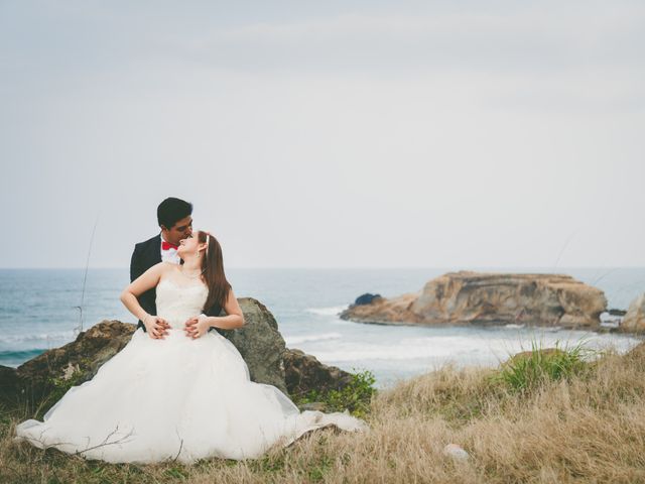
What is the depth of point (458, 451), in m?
4.62
